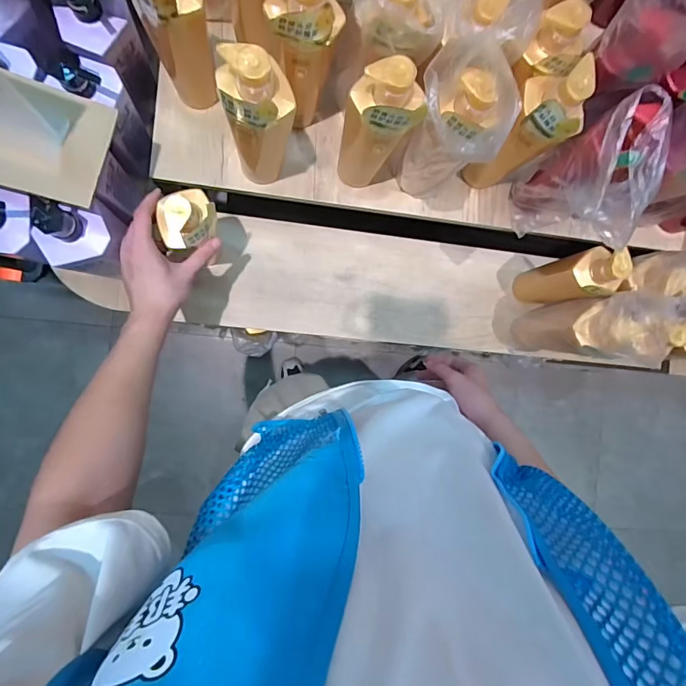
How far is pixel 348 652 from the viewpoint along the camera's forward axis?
0.624 feet

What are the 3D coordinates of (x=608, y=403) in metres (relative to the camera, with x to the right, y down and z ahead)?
(1.011, 0.229, 1.652)

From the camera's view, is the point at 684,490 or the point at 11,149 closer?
the point at 11,149

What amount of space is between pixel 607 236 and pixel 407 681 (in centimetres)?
49.9

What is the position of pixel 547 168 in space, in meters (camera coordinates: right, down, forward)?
(0.276, -0.237, 0.587)

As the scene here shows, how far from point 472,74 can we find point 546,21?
0.127 m

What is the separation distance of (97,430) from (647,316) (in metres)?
0.718

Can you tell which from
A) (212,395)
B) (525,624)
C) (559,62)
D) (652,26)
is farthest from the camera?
(212,395)

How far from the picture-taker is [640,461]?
1683 millimetres

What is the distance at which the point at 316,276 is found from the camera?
798mm

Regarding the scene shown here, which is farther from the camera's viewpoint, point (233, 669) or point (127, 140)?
point (127, 140)

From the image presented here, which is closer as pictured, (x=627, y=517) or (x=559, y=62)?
(x=559, y=62)

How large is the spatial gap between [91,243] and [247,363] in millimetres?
953

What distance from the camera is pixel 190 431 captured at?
56.87 inches

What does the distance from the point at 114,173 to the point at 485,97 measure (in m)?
0.490

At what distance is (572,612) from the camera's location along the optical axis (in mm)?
229

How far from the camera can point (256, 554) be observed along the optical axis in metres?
0.238

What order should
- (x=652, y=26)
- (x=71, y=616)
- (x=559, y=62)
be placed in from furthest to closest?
(x=559, y=62), (x=652, y=26), (x=71, y=616)

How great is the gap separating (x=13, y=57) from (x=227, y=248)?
0.365 meters

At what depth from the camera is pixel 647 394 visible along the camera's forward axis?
166.0 cm

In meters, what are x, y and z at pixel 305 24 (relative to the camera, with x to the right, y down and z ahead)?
(-0.038, -0.325, 0.444)

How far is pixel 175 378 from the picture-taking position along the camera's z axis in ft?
4.699

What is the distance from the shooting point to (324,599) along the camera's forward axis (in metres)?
0.216
